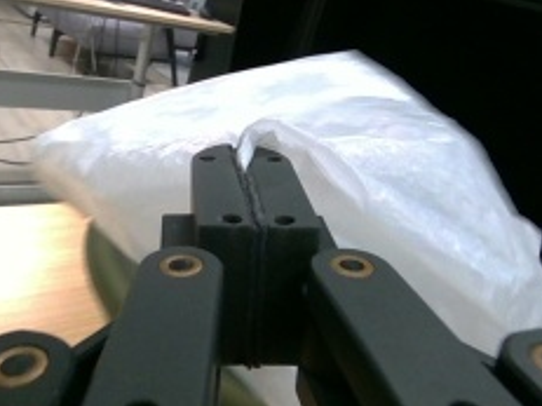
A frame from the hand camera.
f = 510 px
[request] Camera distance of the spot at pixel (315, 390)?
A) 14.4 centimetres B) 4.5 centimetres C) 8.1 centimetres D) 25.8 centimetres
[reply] C)
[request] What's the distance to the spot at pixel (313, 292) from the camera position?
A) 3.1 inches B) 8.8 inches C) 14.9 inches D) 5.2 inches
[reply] A)
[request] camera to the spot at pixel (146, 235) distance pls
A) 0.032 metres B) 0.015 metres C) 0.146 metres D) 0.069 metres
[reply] C)
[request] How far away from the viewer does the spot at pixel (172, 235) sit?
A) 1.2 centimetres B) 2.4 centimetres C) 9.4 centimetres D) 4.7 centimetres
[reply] C)
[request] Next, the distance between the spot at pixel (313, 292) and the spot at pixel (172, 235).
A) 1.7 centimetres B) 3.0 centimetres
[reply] B)
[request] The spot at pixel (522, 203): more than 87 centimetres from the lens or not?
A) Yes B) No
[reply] A)
